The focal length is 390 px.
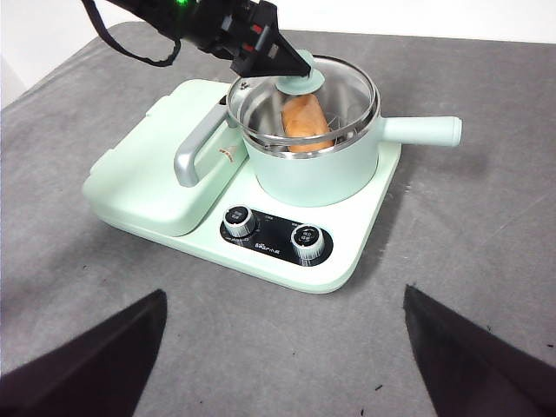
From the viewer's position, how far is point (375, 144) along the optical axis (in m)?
0.428

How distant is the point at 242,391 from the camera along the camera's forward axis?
385 millimetres

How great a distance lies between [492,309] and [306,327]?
0.188 meters

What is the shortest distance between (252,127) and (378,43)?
0.443m

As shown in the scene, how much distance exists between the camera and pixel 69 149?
696 mm

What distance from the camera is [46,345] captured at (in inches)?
17.95

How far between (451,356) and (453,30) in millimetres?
760

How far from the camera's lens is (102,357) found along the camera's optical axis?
8.7 cm

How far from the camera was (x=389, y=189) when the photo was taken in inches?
20.33

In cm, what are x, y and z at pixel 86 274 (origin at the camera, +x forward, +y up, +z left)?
(51.2, -8.7, 25.8)

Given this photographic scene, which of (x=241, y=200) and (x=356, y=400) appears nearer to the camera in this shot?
(x=356, y=400)

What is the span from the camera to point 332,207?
44.4 centimetres

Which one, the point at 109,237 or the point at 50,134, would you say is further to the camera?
the point at 50,134

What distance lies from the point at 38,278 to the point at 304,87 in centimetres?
42.5

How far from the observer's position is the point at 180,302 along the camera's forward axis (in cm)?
46.0

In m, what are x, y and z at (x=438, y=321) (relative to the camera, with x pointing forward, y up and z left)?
(0.098, -0.028, -0.038)

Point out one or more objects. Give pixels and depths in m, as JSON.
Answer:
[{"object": "orange-brown potato", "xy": [303, 120], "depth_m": 0.415}]
